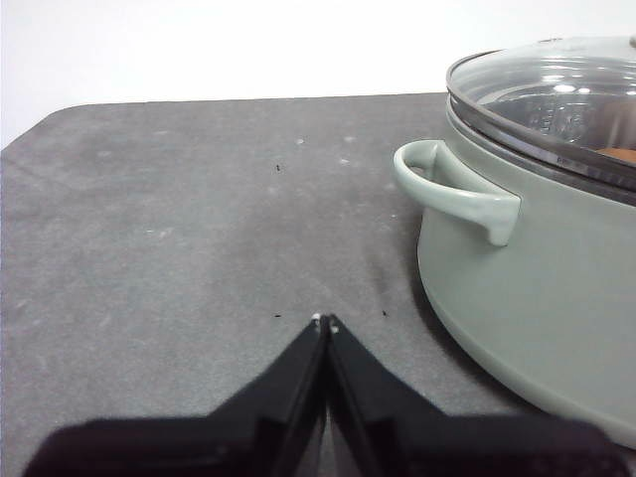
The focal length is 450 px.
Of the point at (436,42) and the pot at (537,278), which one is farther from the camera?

The point at (436,42) lies farther out.

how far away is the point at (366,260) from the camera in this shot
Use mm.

Close to 356 millimeters.

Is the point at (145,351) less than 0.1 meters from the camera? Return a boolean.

False

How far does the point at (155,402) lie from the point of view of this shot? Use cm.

About 24.6 centimeters from the camera.

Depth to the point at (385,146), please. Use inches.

Estimated at 22.0 inches.

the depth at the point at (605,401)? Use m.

0.191 meters, roughly.

